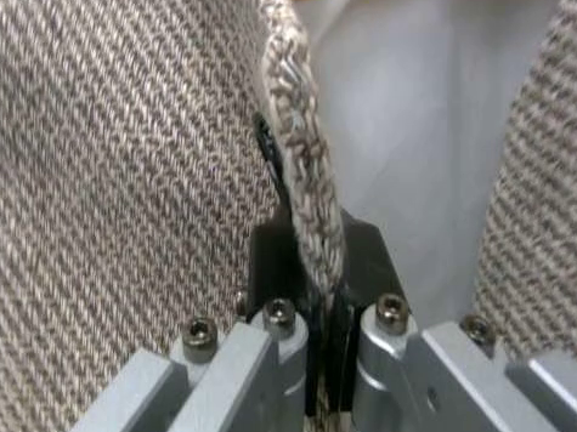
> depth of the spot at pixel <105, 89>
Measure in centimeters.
~13.7 cm
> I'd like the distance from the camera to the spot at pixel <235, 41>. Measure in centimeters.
~13.9 cm
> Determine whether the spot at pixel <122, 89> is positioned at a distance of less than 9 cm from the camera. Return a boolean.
false
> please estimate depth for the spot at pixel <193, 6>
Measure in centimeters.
~14.0 cm
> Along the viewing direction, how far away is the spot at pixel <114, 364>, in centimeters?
~14.2 cm
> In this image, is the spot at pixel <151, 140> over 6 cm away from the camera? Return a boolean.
true
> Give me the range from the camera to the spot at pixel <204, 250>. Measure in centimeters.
~14.2 cm
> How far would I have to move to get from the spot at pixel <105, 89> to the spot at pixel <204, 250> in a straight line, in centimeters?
~5.6 cm
